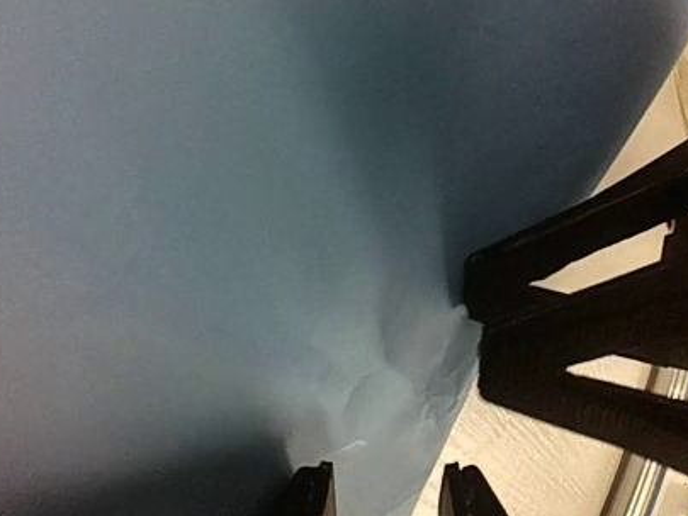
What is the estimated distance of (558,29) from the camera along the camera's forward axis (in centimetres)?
14.9

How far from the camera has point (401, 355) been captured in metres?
0.123

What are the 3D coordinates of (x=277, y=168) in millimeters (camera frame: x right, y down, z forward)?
(-11, -14, 93)

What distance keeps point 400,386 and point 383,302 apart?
20 millimetres

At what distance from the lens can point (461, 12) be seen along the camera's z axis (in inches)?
4.76

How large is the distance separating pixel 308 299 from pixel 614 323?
54 mm

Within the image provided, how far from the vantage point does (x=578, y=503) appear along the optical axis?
24.1cm

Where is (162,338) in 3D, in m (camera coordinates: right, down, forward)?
(-0.026, 0.012, 0.081)

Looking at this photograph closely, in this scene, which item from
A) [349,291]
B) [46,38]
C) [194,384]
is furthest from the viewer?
[349,291]

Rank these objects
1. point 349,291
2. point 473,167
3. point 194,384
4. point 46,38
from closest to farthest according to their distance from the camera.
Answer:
point 46,38, point 194,384, point 349,291, point 473,167

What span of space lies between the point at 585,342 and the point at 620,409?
1.9 centimetres

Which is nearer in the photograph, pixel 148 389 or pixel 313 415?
pixel 148 389

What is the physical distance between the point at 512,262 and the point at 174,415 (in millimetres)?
86

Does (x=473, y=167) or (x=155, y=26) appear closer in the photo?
(x=155, y=26)

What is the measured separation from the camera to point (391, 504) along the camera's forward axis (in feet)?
0.418

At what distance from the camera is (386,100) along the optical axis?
0.109 meters

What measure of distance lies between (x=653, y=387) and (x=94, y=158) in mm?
327

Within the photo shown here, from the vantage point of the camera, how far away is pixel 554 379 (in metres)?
0.099

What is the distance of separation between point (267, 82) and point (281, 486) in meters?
0.071

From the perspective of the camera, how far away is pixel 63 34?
66mm

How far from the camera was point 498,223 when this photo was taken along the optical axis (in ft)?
0.470

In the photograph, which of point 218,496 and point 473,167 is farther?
point 473,167

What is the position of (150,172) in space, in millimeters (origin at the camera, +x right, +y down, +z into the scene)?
(-27, -11, 77)
